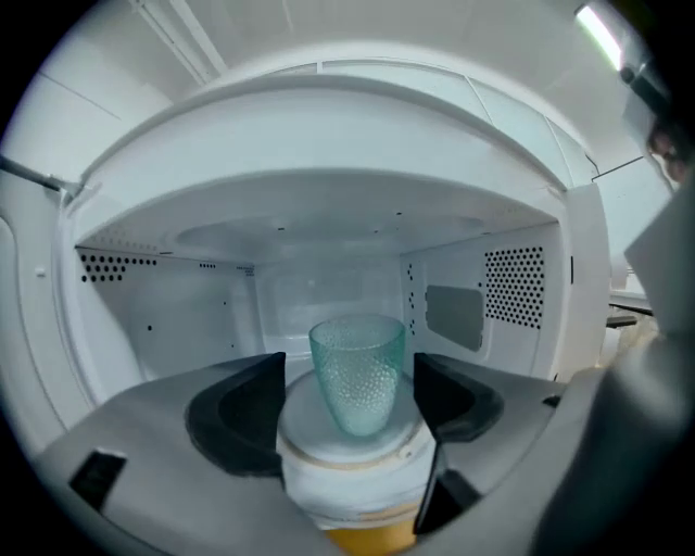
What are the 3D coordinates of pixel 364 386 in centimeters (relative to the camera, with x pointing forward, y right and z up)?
(9.3, 0.9, -7.0)

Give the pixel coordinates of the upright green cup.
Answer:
(357, 369)

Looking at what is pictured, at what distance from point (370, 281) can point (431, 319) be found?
13.0 centimetres

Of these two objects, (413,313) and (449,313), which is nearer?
(449,313)

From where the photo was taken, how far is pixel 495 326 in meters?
0.129

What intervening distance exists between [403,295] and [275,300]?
24.9 cm

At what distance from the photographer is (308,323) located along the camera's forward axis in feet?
0.965

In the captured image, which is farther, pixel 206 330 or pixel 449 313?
pixel 449 313

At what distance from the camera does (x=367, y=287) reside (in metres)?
0.314

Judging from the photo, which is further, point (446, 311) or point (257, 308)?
point (257, 308)

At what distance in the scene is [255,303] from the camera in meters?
0.269

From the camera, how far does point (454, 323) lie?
0.632 feet

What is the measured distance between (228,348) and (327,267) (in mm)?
202

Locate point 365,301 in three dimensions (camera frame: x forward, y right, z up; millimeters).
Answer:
(315, 29, -48)

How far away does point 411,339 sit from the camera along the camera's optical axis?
1.012 feet

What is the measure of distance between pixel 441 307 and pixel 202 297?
0.992ft

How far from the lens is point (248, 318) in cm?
24.1

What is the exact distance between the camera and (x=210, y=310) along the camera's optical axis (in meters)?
0.153
